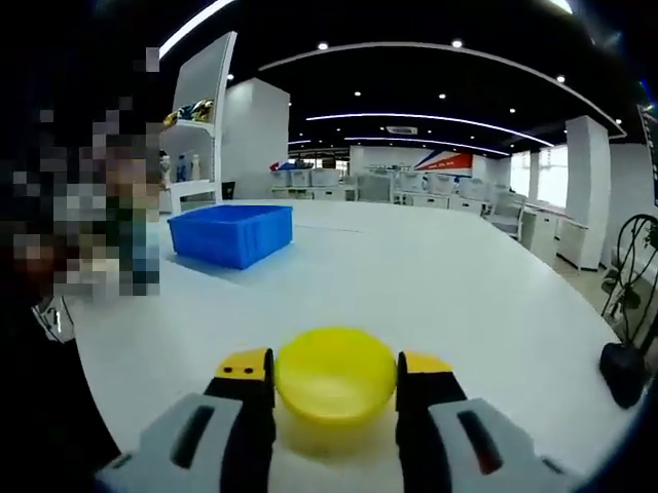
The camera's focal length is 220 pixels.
**How far off is the blue box located at (231, 234) from whoever took this picture? Answer in a sentence.**
The camera sees the blue box located at (231, 234) at a depth of 28.6 centimetres.

**The point at (213, 141) vs the yellow lid located at (334, 382), which is nearer the lens? Answer in a sentence.**
Depth-wise, of the point at (213, 141) and the yellow lid located at (334, 382), the nearer is the yellow lid located at (334, 382).

**Could you check which is nearer to the camera, the white shelf located at (195, 134) or the white table located at (442, 277)? Answer in a sentence.**
In the comparison between the white shelf located at (195, 134) and the white table located at (442, 277), the closer to the camera is the white table.

**For the point at (206, 213) and the point at (457, 377), which is farther from the camera? Answer in a sentence.**
Of the point at (206, 213) and the point at (457, 377), the one sitting further away is the point at (206, 213).

**What's the distance from my viewpoint to the point at (341, 185)? Answer in a sentence.**
The camera sees the point at (341, 185) at a depth of 276.2 centimetres.

**How far does the camera sit from the point at (330, 301)? Answer in a sentence.**
In camera coordinates, the point at (330, 301) has a depth of 24.0 centimetres.

**More than 20 centimetres between the camera and the point at (264, 222)? Reply YES or NO.**
YES

